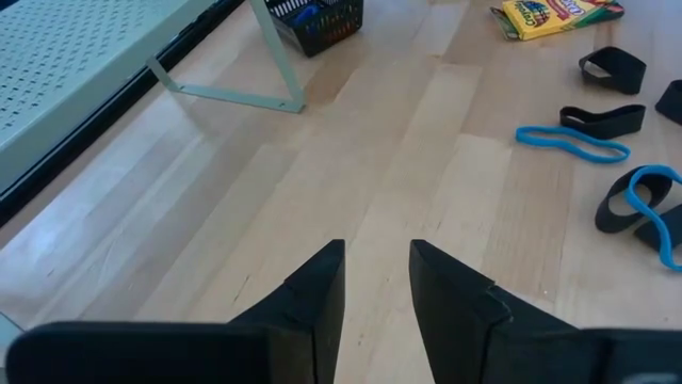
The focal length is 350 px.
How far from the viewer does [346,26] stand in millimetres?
437

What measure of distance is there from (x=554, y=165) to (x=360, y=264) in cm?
17.1

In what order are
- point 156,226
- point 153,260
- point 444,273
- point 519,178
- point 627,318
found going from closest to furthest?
point 444,273 < point 627,318 < point 519,178 < point 153,260 < point 156,226

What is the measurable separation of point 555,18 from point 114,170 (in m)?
0.515

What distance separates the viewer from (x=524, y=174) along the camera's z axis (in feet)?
0.893

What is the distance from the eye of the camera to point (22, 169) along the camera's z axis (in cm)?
17.6

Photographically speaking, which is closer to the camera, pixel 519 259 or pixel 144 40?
pixel 144 40

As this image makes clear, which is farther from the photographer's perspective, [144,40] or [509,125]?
[509,125]

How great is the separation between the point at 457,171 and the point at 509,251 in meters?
0.079

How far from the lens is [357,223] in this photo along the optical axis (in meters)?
0.279

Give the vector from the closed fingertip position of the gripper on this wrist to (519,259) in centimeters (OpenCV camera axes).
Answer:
(10.9, 2.5, 12.4)

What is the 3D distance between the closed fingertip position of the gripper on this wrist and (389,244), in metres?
0.155

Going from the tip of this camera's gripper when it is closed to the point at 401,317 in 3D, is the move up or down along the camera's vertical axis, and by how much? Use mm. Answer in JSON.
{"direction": "down", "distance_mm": 62}

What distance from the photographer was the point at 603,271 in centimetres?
21.7

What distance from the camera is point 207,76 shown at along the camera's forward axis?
0.472 m

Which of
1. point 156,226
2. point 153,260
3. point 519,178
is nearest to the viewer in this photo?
point 519,178

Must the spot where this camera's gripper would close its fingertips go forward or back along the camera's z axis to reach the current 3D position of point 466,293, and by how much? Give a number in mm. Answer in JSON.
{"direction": "back", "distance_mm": 40}

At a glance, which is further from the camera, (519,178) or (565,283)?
(519,178)

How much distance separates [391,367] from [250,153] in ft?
0.804

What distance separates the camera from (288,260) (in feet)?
0.896

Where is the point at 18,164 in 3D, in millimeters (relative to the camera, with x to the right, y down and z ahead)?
(-166, -16, 175)

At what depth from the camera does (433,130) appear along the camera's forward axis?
32.1 cm

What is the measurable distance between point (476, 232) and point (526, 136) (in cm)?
10.1

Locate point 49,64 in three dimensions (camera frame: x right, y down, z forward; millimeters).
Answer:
(-196, -87, 227)

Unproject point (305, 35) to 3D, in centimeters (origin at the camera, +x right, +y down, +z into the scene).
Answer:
(-4.7, -19.4, 41.7)

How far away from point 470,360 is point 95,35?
0.969 ft

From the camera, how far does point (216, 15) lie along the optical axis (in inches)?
21.98
